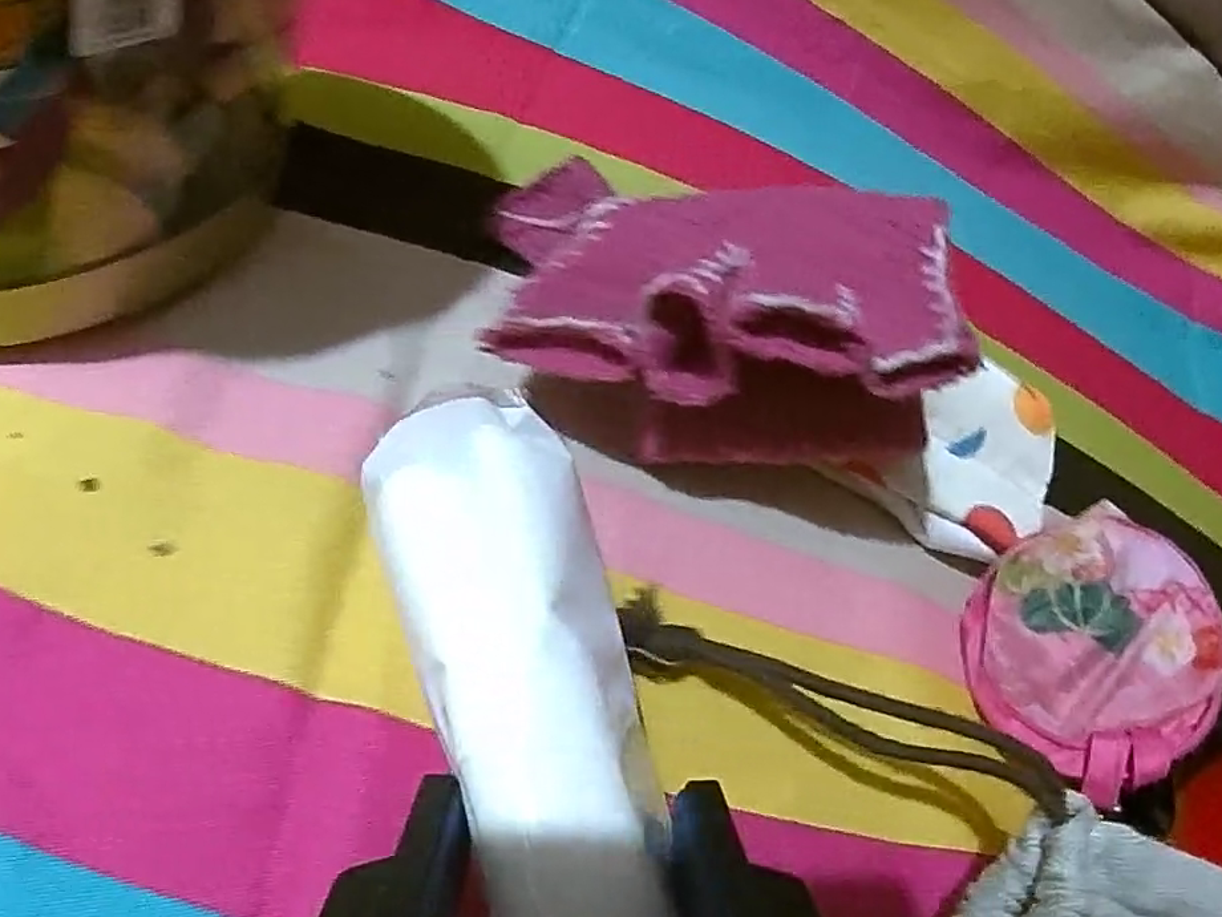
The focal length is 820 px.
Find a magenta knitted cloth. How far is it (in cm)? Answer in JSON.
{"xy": [740, 318], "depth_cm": 14.5}
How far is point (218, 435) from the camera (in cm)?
15.7
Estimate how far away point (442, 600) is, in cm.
11.6
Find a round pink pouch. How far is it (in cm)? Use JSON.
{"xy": [1099, 650], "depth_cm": 16.9}
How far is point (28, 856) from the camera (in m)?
0.109
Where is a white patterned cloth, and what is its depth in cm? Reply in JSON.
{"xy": [979, 451], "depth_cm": 20.3}
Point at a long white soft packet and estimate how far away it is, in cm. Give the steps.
Pixel: (541, 730)
Edges: (474, 853), (664, 802)
Size in the image = √((664 − 474)² + (853 − 802)²) = 197 px
True size ≈ 2.7 cm
Depth = focal length × true size / size in the image = 820 × 2.7 / 197 = 11.2 cm
